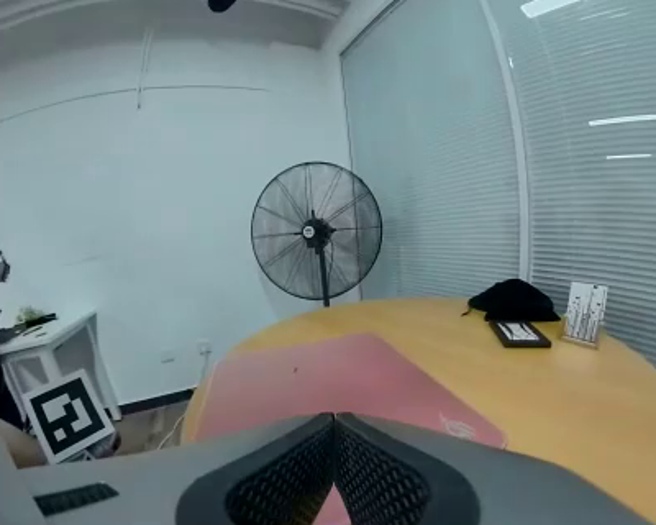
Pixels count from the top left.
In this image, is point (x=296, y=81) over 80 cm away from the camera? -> yes
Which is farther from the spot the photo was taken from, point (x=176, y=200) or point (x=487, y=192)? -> point (x=176, y=200)
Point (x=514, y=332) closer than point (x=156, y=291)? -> yes
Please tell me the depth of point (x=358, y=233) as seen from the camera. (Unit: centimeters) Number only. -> 136
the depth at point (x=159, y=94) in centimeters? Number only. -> 127
